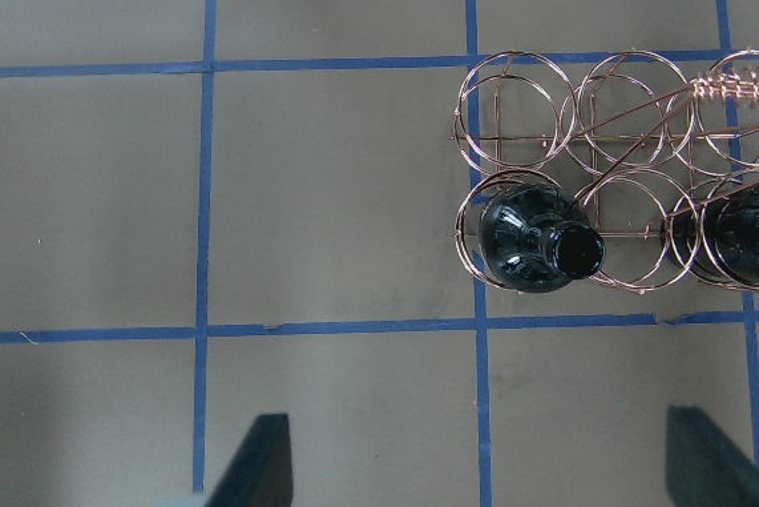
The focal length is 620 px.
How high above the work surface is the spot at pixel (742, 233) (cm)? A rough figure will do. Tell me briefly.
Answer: It's 15 cm up.
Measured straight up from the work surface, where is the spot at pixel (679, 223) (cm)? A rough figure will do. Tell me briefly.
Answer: Its height is 5 cm.
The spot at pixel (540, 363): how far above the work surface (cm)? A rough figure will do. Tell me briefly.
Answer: Its height is 0 cm.
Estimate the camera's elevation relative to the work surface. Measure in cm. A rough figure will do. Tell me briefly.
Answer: The camera is at 55 cm.
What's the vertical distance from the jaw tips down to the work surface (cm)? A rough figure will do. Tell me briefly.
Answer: The drop is 39 cm.
